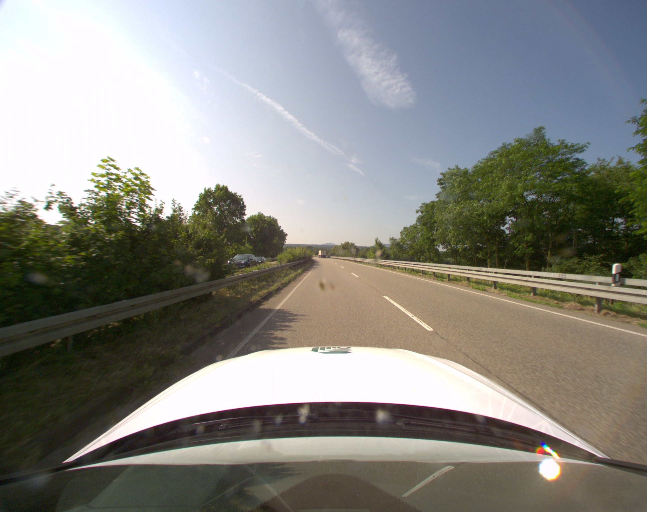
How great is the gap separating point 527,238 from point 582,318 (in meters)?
20.5

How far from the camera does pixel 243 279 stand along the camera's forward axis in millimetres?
9151

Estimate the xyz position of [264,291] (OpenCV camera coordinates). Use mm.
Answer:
(-2367, 1370, 9033)

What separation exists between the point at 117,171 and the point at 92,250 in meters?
1.53

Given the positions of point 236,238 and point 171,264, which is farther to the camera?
point 236,238

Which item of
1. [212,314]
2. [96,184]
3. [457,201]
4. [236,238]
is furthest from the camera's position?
[236,238]

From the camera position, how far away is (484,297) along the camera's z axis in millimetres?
8259

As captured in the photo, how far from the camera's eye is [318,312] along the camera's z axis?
6.57 meters

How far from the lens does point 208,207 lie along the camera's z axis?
41.8 m

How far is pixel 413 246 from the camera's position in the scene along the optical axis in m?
54.9

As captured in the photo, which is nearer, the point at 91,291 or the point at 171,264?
the point at 91,291

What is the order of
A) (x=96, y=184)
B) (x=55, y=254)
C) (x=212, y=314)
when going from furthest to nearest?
(x=212, y=314) → (x=96, y=184) → (x=55, y=254)

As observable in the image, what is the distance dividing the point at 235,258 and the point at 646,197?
70.3 feet

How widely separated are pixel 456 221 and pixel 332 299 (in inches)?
811

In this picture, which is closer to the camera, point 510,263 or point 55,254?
point 55,254

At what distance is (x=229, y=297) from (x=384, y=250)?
126ft

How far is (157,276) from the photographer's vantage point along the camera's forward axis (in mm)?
4238

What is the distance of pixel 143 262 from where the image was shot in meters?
4.42

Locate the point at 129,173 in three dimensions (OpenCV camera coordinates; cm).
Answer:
(-354, -143, 431)

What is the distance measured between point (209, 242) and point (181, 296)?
2325mm

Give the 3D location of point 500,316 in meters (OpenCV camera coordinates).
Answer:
(4.12, 1.45, 5.78)

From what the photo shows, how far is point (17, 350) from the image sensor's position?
8.13 ft

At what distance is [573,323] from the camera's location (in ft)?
17.0
